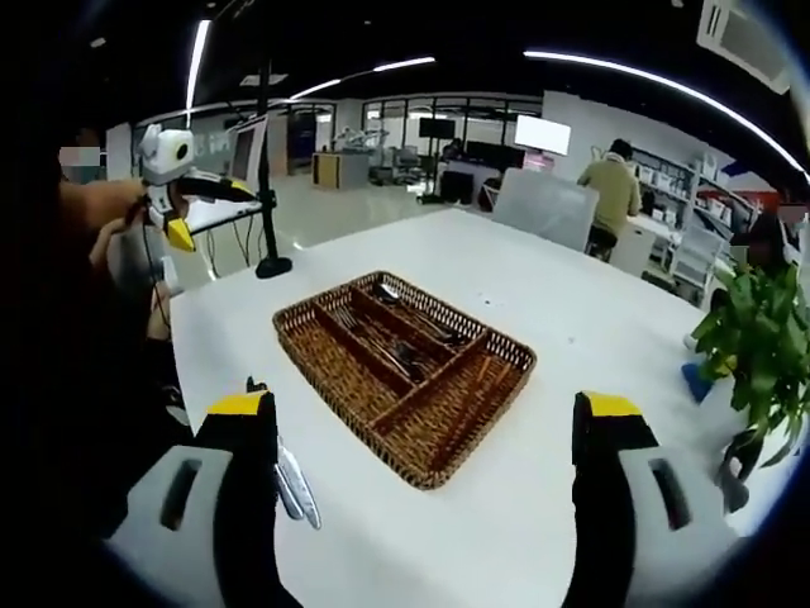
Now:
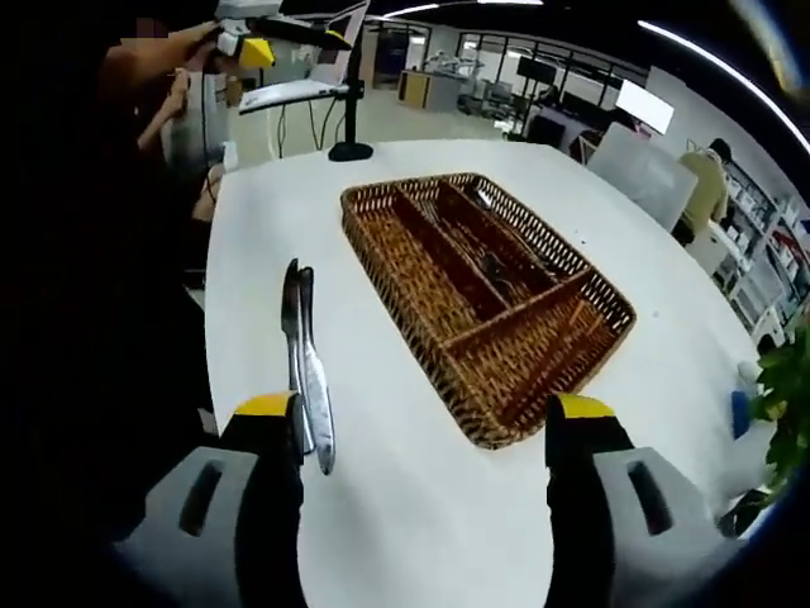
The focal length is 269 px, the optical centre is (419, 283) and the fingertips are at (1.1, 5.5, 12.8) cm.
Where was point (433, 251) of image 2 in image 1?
[354, 352]
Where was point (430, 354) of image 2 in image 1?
[363, 432]
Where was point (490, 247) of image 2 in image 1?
[400, 336]
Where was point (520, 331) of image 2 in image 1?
[435, 398]
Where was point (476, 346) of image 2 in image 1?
[400, 419]
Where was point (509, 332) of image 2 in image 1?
[425, 402]
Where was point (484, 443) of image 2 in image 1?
[423, 486]
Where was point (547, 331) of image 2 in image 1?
[459, 392]
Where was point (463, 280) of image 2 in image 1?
[380, 371]
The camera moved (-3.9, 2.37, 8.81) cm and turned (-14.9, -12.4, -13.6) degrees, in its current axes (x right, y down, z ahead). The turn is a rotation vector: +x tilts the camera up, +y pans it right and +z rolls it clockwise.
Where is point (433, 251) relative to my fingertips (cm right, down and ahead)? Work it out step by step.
Same point in image 1: (354, 352)
Lens distortion: too large to triangulate
Depth ~ 33.1 cm
Right of the camera = (x - centre x) * depth / focal length = (433 - 419) * 33.1 / 269 = 1.7 cm
Down from the camera = (y - centre y) * depth / focal length = (251 - 283) * 33.1 / 269 = -3.9 cm
Offset = (right, down, depth) - fingertips = (1.7, -3.9, 33.1) - (1.1, 5.5, 12.8) = (0.6, -9.4, 20.3) cm
Between the fingers? no
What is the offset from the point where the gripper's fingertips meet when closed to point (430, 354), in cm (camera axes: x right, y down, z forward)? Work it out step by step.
Same point in image 1: (363, 432)
Lens distortion: too large to triangulate
Depth ~ 21.6 cm
Right of the camera ~ 1.0 cm
Down from the camera ~ 5.9 cm
Offset = (right, down, depth) - fingertips = (1.0, 5.9, 21.6) - (1.1, 5.5, 12.8) = (-0.1, 0.4, 8.8) cm
Between the fingers? no
